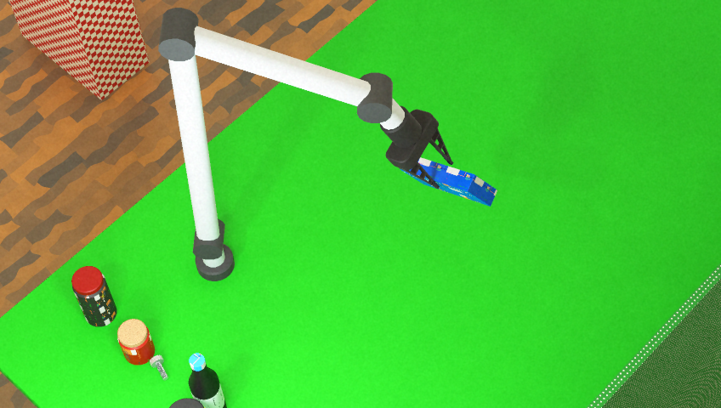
**Question:** What's the length of the vector from pixel 581,164 to the jar at 135,342?
**Answer:** approximately 1.08 meters

**Question:** What's the distance from my viewpoint to the bolt at 157,364?
**Answer:** approximately 3.00 meters

**Question:** Depth estimate for the jar at 135,342, please.
**Answer:** approximately 2.95 meters

**Question:** Who's farther from the camera here, pixel 664,18 or the box at 457,182?
**Answer:** pixel 664,18

**Question:** Need the closer of pixel 121,347 and pixel 82,237 to the camera.
**Answer:** pixel 121,347

